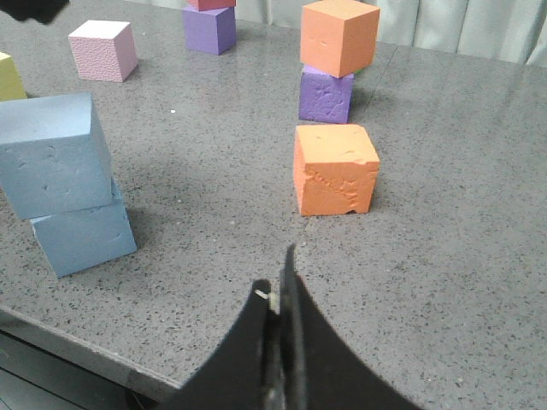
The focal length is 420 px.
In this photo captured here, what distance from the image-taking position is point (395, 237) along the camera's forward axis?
1.192 ft

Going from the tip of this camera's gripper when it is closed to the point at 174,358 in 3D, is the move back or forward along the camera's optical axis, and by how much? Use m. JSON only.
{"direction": "forward", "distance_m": 0.159}

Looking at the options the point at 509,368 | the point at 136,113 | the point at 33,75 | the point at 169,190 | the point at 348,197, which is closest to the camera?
the point at 509,368

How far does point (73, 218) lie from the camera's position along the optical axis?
0.30m

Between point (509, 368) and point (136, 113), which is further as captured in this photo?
point (136, 113)

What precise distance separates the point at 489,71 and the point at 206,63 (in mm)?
421

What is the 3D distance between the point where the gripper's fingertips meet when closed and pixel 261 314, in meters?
0.03

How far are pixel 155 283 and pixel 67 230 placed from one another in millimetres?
74

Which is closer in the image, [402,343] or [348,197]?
[402,343]

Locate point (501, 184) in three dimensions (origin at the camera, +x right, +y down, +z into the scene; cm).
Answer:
(22.9, -1.1, 42.3)

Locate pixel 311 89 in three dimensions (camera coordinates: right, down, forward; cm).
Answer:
(4.7, -12.2, 48.5)

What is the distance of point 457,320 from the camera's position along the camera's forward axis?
0.30 metres

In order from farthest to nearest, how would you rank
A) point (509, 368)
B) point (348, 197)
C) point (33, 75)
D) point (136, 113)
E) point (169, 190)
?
point (33, 75), point (136, 113), point (169, 190), point (348, 197), point (509, 368)

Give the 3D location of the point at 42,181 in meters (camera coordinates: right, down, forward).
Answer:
(-0.148, -0.009, 0.275)

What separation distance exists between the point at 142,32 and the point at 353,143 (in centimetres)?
51.7

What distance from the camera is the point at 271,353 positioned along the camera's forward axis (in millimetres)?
90

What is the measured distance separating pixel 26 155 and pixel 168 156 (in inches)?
7.60

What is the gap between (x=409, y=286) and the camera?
0.32 meters

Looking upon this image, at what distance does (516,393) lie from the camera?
262 millimetres

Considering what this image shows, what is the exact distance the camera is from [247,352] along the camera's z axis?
0.08 meters

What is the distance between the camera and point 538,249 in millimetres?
355

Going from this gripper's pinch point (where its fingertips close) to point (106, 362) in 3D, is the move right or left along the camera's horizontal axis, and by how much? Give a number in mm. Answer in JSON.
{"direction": "left", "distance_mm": 112}

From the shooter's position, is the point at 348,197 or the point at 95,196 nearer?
the point at 95,196

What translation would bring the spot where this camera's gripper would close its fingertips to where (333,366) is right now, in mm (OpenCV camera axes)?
(8, -2, -44)

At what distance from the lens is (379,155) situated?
1.499ft

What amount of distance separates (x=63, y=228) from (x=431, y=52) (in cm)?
60.9

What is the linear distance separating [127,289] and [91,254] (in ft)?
0.13
